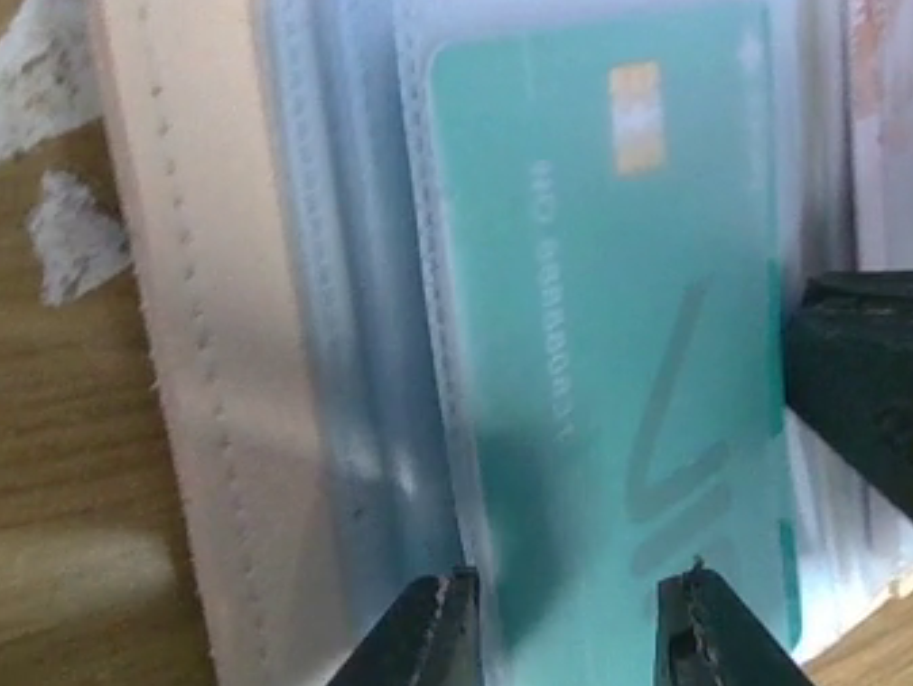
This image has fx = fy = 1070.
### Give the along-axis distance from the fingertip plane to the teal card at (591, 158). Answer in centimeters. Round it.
3

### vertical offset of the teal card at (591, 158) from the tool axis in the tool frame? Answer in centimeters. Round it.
4 up

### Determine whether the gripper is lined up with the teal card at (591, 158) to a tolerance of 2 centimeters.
No.

